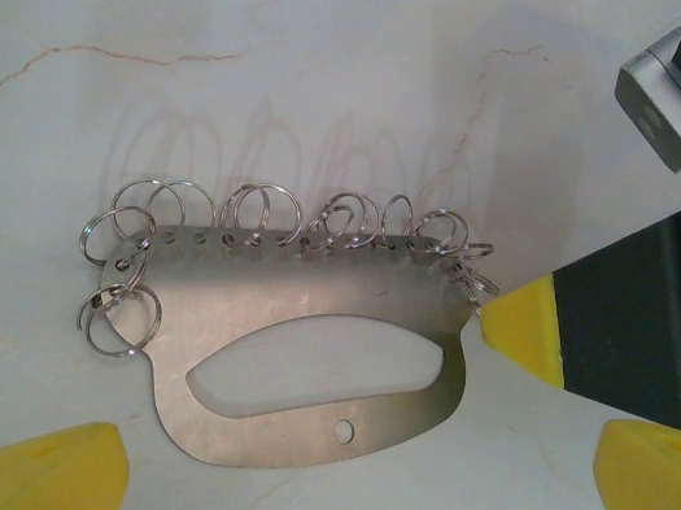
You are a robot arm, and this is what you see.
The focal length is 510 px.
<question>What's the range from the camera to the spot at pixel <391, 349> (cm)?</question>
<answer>Estimated at 19.7 centimetres.</answer>
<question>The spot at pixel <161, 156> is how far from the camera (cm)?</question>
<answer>It's 18.3 centimetres away.</answer>
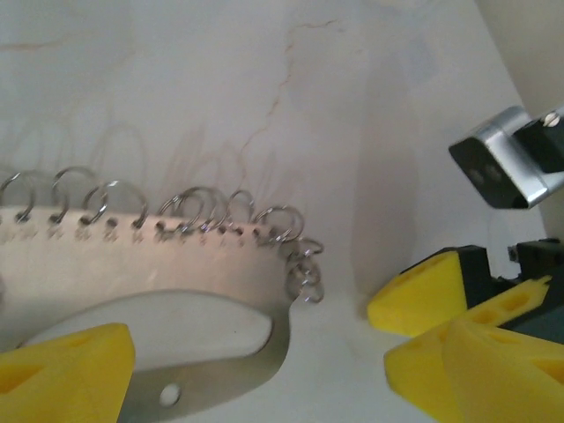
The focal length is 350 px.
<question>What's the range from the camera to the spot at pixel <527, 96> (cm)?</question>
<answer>Estimated at 59.3 centimetres.</answer>
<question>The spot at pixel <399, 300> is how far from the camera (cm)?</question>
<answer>It's 19.9 centimetres away.</answer>
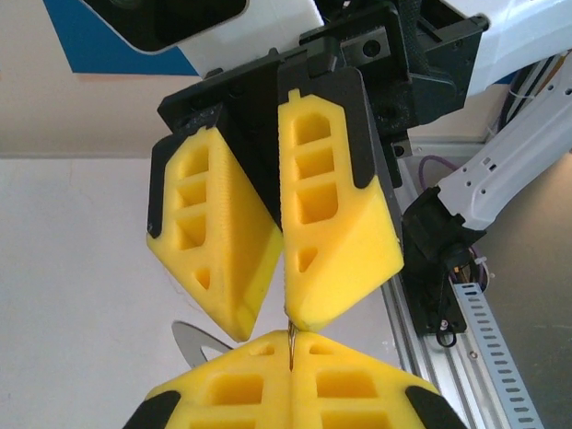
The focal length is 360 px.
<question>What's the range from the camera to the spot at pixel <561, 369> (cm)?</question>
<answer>Estimated at 46.5 centimetres.</answer>
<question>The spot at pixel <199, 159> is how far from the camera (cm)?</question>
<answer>It's 11.8 centimetres away.</answer>
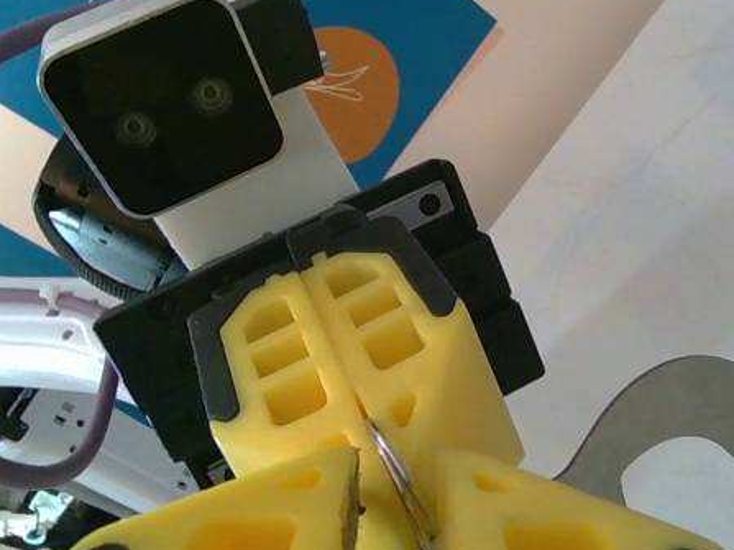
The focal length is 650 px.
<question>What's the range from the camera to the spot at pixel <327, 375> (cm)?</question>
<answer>Estimated at 11.5 centimetres.</answer>
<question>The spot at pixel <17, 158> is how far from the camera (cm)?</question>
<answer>It's 73.6 centimetres away.</answer>
